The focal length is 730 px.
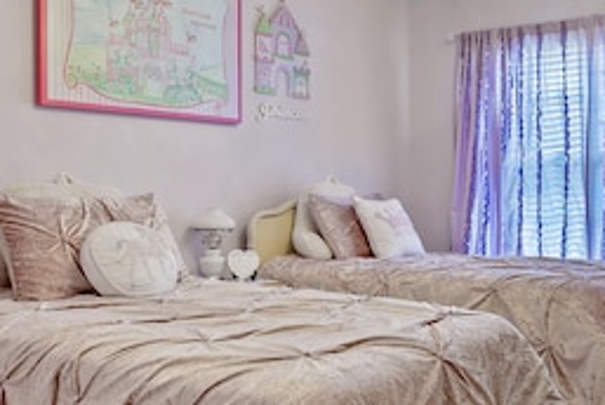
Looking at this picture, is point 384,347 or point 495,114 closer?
point 384,347

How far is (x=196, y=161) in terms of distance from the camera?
3.92 m

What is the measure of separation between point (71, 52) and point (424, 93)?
2.43m

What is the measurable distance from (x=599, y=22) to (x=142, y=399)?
136 inches

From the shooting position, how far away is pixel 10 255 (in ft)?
9.36

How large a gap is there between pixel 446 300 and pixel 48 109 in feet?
6.11

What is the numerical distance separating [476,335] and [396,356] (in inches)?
13.6

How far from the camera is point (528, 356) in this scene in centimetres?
214

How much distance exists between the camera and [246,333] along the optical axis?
6.97 ft

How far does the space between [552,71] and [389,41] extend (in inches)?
48.0

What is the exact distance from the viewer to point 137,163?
3.68 meters

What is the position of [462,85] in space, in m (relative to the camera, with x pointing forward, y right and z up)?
(4.73, 1.07, 0.78)

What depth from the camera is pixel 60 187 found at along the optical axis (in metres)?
3.26

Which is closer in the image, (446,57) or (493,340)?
(493,340)

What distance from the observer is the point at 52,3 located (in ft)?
11.0

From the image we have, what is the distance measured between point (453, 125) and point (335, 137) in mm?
835

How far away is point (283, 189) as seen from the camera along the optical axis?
4.35m

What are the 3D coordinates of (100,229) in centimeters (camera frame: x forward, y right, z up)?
(294, -71, -10)

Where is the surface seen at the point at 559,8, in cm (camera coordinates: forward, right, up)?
(432, 160, 122)

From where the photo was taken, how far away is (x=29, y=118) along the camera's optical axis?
3335 millimetres

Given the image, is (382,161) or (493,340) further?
(382,161)
